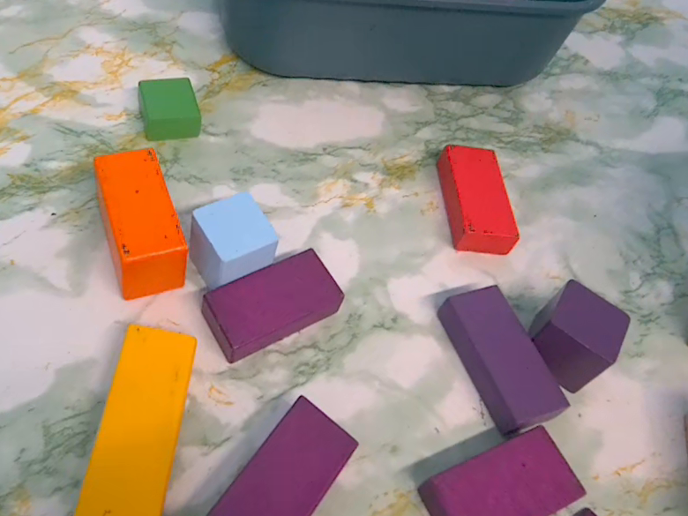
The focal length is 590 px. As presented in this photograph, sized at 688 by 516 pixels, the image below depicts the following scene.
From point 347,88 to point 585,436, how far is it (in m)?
0.228

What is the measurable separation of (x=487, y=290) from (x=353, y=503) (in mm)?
117

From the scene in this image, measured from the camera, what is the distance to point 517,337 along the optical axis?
0.946 ft

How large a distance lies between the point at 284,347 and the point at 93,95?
0.180 m

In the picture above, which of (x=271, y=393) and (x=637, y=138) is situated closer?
(x=271, y=393)

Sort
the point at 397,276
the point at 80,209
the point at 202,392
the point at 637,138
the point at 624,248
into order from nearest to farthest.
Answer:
1. the point at 202,392
2. the point at 80,209
3. the point at 397,276
4. the point at 624,248
5. the point at 637,138

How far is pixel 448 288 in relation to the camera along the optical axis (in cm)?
31.6

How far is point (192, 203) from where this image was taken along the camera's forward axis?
301 mm

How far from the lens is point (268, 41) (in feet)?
1.133

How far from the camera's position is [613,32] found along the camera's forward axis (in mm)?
509

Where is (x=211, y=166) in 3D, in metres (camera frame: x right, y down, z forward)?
(-0.074, -0.047, 0.318)

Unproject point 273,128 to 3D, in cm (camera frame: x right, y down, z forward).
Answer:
(-4.3, -7.1, 34.9)

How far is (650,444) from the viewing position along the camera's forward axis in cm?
29.5

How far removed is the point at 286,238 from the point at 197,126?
8.0cm

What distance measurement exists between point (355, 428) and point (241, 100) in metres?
0.198

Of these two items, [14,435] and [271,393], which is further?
[271,393]

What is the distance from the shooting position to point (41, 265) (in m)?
0.253

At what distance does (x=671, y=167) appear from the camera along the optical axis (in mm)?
423

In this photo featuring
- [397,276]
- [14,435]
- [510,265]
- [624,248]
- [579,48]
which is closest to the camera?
[14,435]

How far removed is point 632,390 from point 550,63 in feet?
0.791

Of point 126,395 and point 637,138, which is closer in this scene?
point 126,395

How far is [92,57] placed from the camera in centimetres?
33.9

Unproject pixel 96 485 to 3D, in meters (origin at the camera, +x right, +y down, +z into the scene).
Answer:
(-0.088, 0.076, 0.196)
